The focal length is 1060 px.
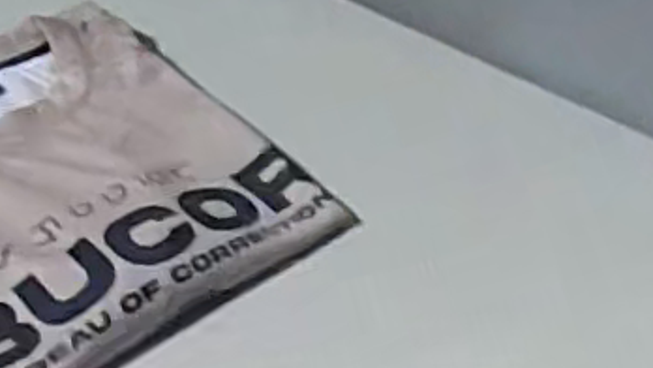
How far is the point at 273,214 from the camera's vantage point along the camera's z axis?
2.089 ft

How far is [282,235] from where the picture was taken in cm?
62.5

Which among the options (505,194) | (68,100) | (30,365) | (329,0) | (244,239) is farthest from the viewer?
(329,0)

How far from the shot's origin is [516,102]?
2.579 ft

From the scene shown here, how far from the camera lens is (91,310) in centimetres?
55.4

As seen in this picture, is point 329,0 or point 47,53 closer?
point 47,53

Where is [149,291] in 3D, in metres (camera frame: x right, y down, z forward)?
(-0.094, 0.057, 0.565)

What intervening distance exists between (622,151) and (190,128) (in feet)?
0.969

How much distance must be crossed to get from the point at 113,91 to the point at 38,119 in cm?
6.5

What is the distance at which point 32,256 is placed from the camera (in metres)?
0.586

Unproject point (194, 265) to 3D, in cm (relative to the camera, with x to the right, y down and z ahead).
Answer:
(-7.2, 4.4, 58.3)

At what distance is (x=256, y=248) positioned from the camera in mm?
606

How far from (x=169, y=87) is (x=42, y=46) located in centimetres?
10.3

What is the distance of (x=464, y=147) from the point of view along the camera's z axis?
80.0 cm

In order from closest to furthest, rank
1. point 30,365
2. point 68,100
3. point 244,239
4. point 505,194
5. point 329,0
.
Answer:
point 30,365 < point 244,239 < point 68,100 < point 505,194 < point 329,0

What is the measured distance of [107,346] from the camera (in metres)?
0.546

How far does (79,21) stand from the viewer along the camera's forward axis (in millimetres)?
777

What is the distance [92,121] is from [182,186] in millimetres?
82

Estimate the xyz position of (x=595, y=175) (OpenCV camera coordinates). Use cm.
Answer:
(18.6, -0.6, 73.1)

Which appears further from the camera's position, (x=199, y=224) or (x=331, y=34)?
(x=331, y=34)

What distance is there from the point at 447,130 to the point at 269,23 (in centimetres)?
18.6

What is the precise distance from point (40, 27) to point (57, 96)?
0.297 ft
